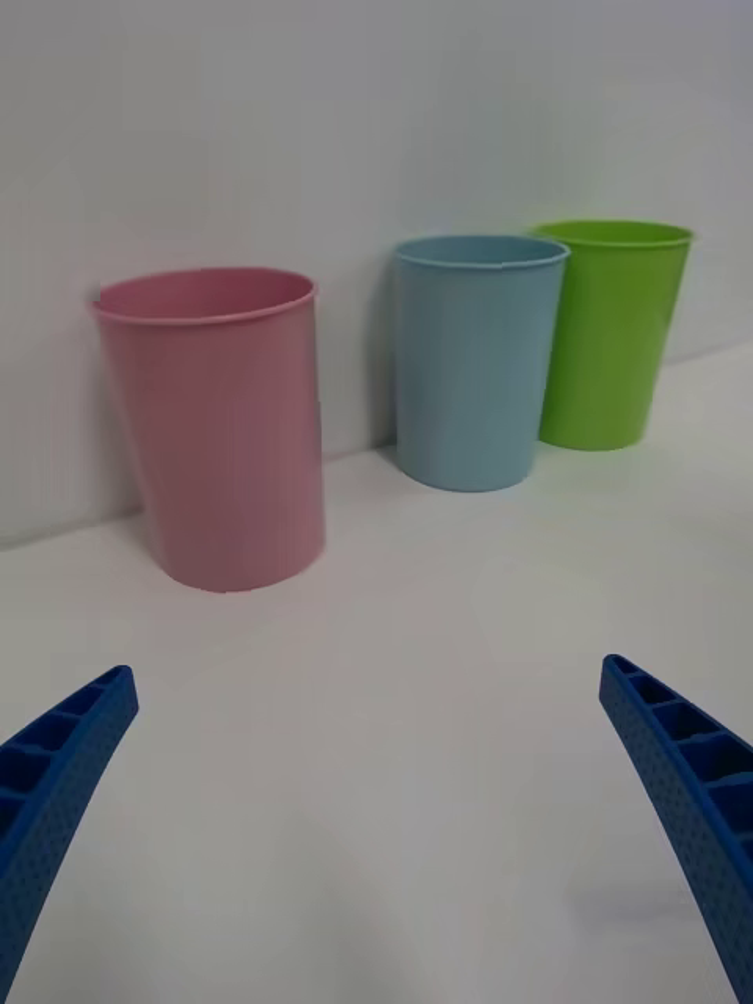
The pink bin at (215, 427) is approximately 0.14 metres in width.
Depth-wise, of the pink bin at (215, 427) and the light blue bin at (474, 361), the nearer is the pink bin.
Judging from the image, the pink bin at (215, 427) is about 0.27 metres long.
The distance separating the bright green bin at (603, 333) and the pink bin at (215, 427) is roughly 0.41 metres.
